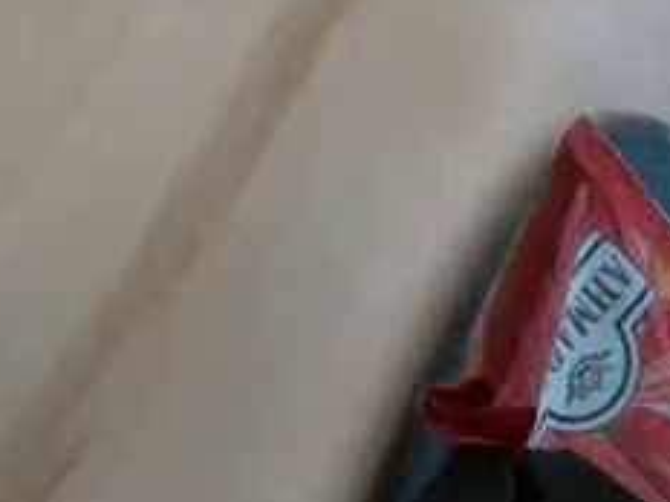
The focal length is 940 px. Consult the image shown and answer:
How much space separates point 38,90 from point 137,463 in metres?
0.047

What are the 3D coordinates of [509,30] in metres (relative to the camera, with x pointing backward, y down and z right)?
(-0.198, -0.046, 0.037)

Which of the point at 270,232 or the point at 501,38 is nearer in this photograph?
the point at 270,232

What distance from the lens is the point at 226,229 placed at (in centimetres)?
12.7

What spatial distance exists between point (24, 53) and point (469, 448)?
6.1 centimetres

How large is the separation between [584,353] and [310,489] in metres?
0.059

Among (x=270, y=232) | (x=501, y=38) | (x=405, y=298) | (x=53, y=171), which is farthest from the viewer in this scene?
(x=501, y=38)

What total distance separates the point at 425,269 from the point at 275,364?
0.048 m

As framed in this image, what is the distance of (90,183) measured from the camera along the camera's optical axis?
4.20 inches

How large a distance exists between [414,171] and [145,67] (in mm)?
68

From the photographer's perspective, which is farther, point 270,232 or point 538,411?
point 270,232

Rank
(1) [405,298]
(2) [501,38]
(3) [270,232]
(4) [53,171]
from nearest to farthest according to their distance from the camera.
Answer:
1. (4) [53,171]
2. (3) [270,232]
3. (1) [405,298]
4. (2) [501,38]

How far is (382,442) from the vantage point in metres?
0.172

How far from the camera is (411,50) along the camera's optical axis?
163 millimetres

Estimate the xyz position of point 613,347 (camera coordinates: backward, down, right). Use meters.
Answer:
(-0.115, 0.012, 0.035)

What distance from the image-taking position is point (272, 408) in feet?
0.462

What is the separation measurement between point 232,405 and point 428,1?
0.264 ft

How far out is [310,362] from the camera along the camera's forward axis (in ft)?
0.485

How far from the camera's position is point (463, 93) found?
0.183 meters

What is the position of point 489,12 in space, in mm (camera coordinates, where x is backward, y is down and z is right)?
(-189, -47, 31)

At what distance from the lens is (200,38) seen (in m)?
0.119

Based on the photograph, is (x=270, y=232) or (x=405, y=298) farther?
(x=405, y=298)

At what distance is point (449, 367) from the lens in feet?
0.634
